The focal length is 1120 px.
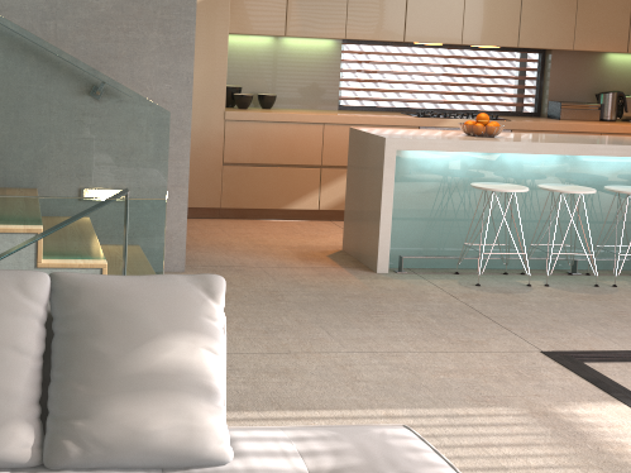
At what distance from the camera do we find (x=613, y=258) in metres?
7.94

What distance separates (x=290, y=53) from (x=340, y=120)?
876 mm

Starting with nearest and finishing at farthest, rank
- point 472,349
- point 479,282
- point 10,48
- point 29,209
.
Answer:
point 29,209 → point 10,48 → point 472,349 → point 479,282

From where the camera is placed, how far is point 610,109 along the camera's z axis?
10.4m

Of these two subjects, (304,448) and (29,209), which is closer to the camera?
(304,448)

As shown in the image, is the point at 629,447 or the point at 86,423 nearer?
the point at 86,423

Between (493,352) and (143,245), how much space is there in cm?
268

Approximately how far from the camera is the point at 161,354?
2861 millimetres

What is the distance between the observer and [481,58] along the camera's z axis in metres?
10.4

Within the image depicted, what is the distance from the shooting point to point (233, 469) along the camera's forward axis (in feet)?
9.59

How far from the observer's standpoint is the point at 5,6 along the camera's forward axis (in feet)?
21.4

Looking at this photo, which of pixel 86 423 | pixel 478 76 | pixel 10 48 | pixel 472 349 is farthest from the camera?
pixel 478 76

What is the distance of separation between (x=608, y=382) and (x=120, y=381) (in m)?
3.12

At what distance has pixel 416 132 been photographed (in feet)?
26.0

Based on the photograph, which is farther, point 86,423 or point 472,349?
point 472,349

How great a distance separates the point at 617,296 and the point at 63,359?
16.6 ft

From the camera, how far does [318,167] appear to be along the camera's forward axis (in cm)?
939

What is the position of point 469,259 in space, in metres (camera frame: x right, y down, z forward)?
(1.05, 0.16, 7.81)

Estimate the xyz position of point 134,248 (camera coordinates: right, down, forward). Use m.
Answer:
(-0.57, 0.04, 3.52)

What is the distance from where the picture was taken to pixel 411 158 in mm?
7568

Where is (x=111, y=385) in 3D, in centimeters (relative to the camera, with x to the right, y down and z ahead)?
(-52, 38, 282)

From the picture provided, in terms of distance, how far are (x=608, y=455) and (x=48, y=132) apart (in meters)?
2.97

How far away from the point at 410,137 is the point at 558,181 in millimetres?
1160
